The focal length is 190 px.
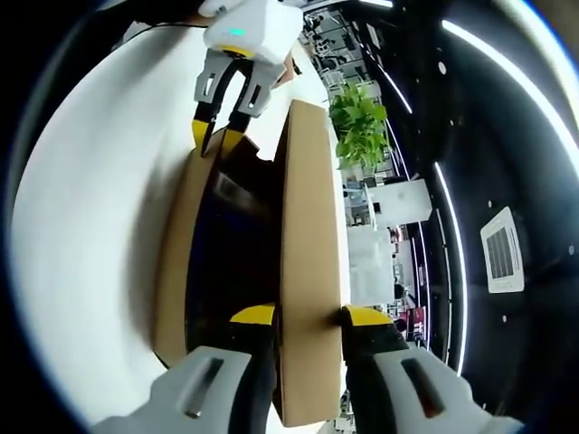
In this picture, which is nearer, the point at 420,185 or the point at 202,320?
the point at 202,320

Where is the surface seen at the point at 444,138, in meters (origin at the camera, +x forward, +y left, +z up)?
(2.871, -2.941, 1.696)

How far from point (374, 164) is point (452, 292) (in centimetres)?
483.3

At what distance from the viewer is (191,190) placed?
7.29 inches

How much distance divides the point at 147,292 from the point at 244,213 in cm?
17.1

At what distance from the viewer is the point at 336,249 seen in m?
0.12

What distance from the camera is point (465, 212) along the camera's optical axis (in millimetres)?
2726

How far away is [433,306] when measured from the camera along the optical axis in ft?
14.39

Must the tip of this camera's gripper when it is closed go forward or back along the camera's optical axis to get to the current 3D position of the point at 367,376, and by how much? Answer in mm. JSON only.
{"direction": "back", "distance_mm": 78}

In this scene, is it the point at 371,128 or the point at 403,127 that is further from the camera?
the point at 403,127

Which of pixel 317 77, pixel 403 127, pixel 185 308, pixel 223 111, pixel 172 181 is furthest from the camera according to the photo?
pixel 403 127

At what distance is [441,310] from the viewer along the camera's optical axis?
389.8 centimetres

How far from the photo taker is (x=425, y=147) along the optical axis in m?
3.96

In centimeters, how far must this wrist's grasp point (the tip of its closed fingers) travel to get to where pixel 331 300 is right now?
2.0

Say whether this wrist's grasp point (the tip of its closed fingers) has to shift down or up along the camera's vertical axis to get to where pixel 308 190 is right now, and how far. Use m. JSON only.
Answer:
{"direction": "up", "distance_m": 0.078}

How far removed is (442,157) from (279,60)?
14.944 ft

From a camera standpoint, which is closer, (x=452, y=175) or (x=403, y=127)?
(x=452, y=175)

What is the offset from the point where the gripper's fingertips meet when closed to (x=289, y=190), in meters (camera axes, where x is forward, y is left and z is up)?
(0.009, 0.020, 0.077)

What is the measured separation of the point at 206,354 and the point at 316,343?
6.6 centimetres

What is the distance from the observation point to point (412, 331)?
2.46 meters

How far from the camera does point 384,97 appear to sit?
5001mm

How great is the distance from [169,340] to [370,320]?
0.595 ft

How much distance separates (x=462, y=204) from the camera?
2.79 meters

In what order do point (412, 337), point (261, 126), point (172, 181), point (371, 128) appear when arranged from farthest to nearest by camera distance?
point (412, 337), point (371, 128), point (261, 126), point (172, 181)

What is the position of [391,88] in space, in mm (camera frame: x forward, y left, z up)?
(4411, -2758, 4130)

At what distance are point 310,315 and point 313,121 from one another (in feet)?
0.57

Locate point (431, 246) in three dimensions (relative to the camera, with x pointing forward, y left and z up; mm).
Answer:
(4762, -3851, -778)
